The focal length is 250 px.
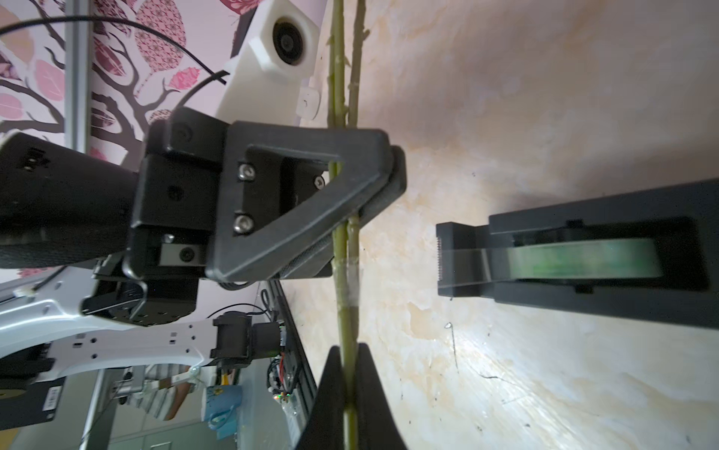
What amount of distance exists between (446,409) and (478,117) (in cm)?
22.7

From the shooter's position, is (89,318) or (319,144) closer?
(319,144)

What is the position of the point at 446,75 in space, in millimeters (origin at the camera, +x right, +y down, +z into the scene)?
(96, -131, 251)

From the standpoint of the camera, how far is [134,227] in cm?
10.0

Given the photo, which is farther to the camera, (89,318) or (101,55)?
(101,55)

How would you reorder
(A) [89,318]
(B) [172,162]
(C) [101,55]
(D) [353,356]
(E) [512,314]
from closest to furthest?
1. (D) [353,356]
2. (B) [172,162]
3. (E) [512,314]
4. (A) [89,318]
5. (C) [101,55]

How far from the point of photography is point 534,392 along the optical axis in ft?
0.51

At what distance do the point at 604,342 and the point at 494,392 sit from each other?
0.08 meters

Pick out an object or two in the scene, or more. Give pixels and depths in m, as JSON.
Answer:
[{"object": "stems", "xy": [345, 248], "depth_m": 0.091}]

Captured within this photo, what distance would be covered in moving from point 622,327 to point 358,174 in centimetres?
15.8

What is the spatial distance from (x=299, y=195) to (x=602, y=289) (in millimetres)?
130

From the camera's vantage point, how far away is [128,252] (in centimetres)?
10.0

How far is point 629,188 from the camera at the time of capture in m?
0.13

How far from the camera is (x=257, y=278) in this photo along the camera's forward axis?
0.11m

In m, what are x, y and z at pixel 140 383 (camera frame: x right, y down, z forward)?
(-0.301, 0.224, 0.362)

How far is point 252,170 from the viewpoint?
10.9 centimetres

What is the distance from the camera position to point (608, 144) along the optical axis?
0.14m

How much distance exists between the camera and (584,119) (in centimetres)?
15.2
